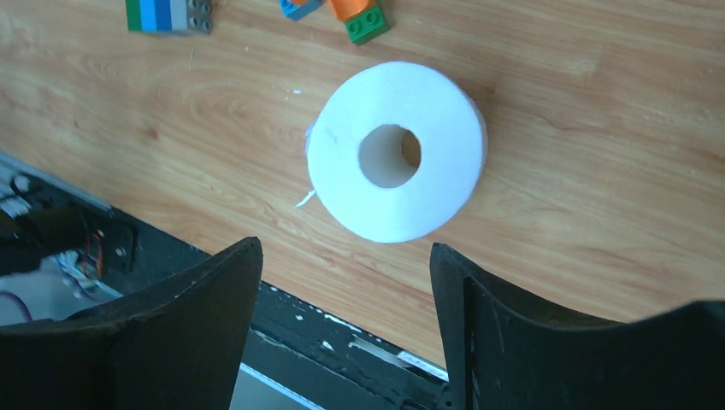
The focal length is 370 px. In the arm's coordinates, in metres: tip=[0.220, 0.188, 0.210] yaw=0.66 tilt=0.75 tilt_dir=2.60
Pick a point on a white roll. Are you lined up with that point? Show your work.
White roll: pixel (391, 201)
Going straight down, the gripper lands at: (392, 208)
Offset right in the image ≈ -0.001 m
Offset up in the image ≈ 0.003 m
Image right, in the arm's axes = (cos(yaw), sin(yaw)) = (cos(0.66), sin(0.66)) = (0.790, 0.613)
Image up, in the arm's axes = (-sin(yaw), cos(yaw)) = (-0.613, 0.790)
Move = offset right × image right + offset up × image up = -0.001 × (0.790, 0.613) + 0.003 × (-0.613, 0.790) = (-0.003, 0.002) m
New position = tip + move = (0.220, 0.188) + (-0.003, 0.002) = (0.217, 0.190) m
Distance to move = √((-0.003)² + 0.002²) = 0.004 m
Lined up (within 0.02 m)? 0.004 < 0.02, so yes
